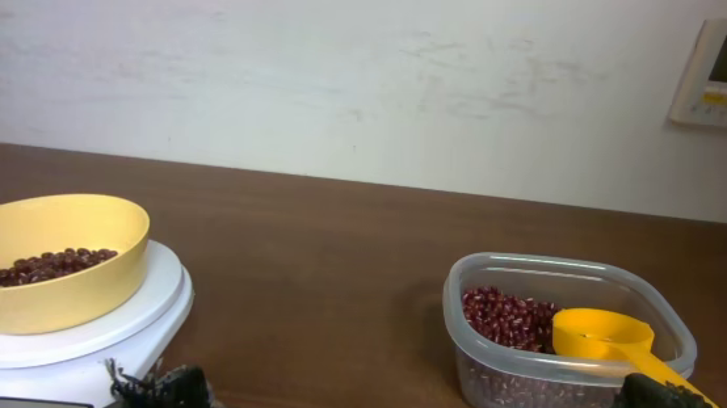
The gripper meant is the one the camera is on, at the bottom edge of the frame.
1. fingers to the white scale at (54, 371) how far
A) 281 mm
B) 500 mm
A)
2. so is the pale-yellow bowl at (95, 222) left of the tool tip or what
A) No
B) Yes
B)
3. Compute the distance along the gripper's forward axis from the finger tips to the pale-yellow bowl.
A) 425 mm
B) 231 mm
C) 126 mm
B)
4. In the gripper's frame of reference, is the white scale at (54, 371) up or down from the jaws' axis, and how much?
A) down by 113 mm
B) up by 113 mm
A)
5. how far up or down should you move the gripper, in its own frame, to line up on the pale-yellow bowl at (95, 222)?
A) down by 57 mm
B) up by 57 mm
A)
